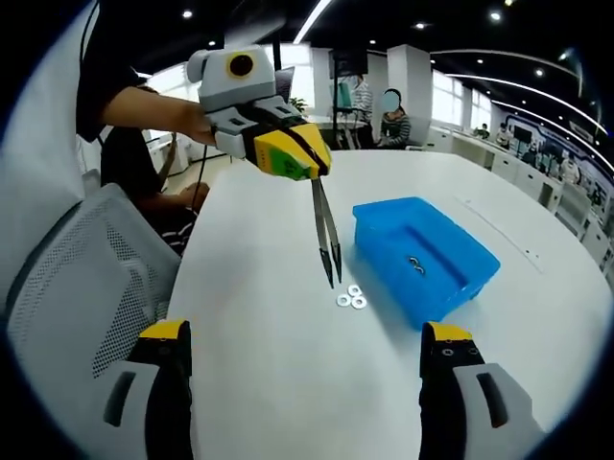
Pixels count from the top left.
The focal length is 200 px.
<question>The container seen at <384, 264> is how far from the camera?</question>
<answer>roughly 207 millimetres</answer>
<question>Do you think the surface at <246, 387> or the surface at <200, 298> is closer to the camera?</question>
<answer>the surface at <246, 387></answer>
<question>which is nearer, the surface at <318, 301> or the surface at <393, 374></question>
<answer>the surface at <393, 374></answer>
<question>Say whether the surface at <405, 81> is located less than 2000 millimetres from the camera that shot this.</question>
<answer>no</answer>
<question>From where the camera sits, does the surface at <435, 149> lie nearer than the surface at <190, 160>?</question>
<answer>yes</answer>
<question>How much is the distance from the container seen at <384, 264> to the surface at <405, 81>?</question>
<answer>roughly 4369 millimetres</answer>
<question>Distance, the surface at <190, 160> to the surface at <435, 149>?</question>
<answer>roughly 4826 millimetres</answer>
